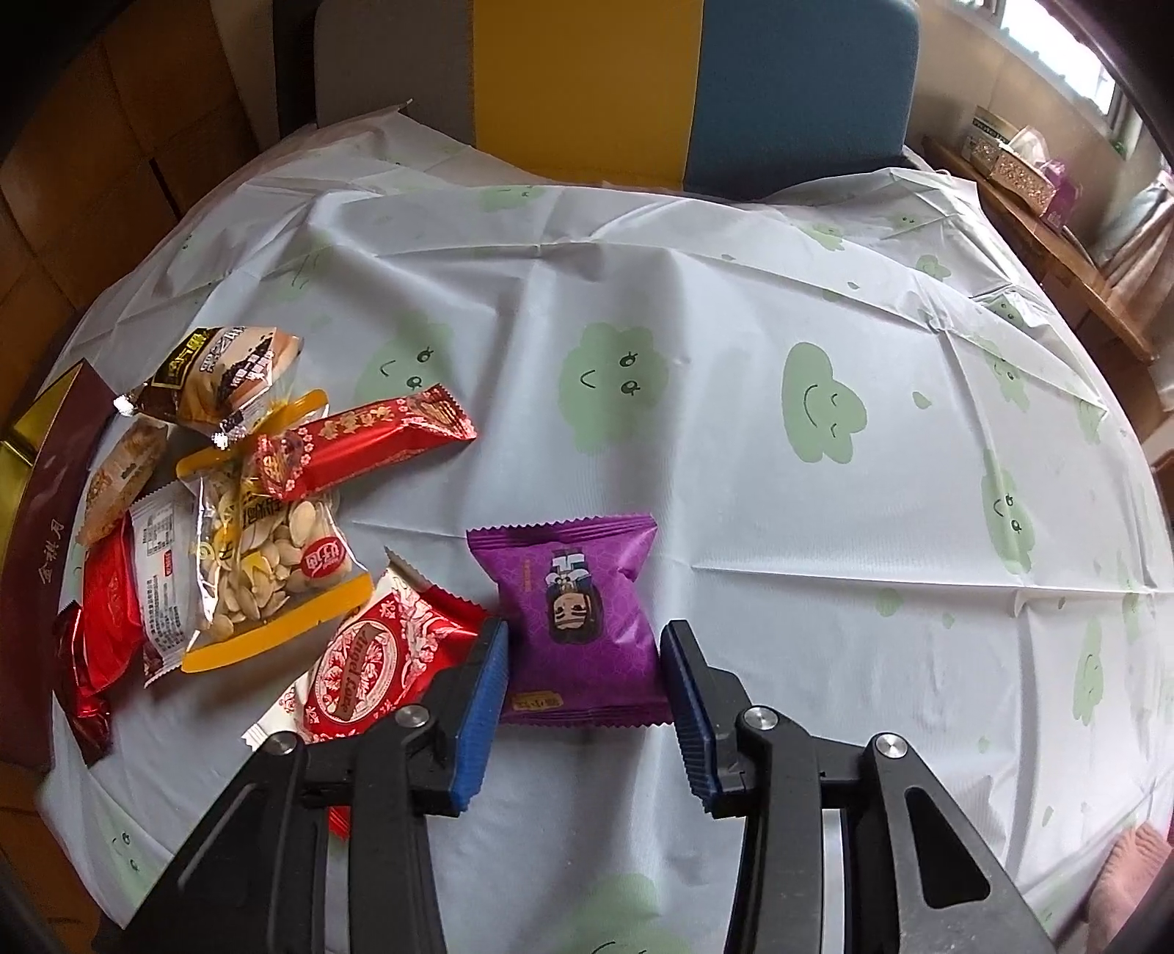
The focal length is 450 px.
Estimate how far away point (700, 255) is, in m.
0.212
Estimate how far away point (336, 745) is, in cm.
6.7
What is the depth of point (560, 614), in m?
0.112
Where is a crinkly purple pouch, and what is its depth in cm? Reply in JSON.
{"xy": [585, 664], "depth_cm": 10.8}
